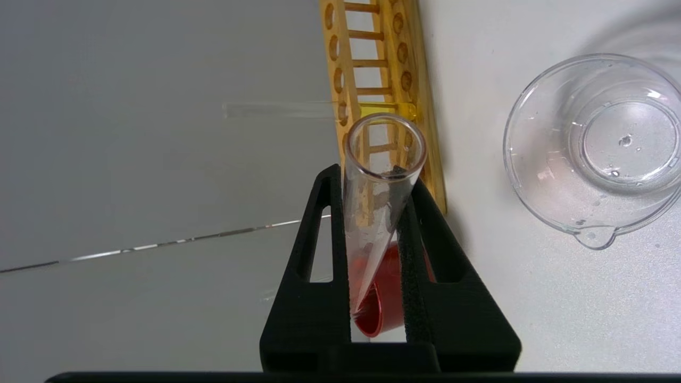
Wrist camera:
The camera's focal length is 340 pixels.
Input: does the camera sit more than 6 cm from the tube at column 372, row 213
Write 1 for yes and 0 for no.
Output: 1
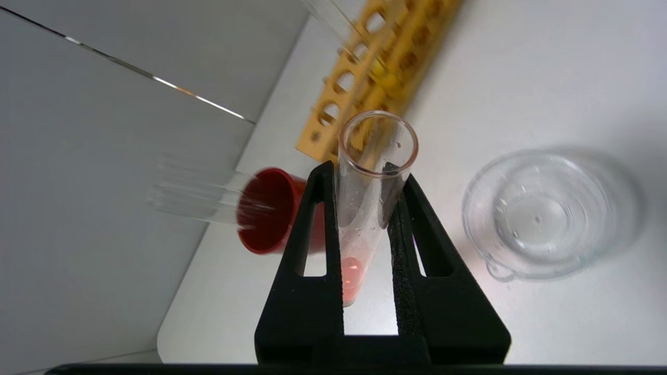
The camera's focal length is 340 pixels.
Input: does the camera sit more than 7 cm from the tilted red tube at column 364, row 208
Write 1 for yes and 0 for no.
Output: 1
